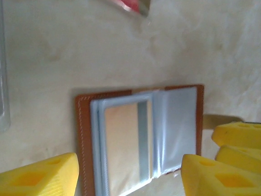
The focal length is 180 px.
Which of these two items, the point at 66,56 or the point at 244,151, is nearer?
the point at 244,151

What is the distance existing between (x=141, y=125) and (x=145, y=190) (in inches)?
3.27

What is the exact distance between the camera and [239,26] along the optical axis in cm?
29.0

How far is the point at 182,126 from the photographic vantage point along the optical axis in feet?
0.704

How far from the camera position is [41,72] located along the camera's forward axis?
13.0 centimetres

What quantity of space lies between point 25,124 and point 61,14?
0.284 feet

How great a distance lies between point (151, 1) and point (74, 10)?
8.3cm

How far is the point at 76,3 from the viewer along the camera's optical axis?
140 millimetres

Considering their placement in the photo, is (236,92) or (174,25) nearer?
(174,25)

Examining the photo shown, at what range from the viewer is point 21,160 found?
0.128m

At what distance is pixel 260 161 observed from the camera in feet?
0.346

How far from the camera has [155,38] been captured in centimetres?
19.0

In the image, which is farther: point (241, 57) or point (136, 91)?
point (241, 57)

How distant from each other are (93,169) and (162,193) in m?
0.115

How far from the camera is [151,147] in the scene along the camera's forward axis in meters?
0.187

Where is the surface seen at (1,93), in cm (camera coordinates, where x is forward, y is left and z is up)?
(11.6, 8.6, 0.3)

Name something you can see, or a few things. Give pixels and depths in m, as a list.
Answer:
- card holder (140,141): 0.177 m

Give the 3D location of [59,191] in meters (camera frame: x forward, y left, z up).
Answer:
(0.070, 0.028, -0.037)
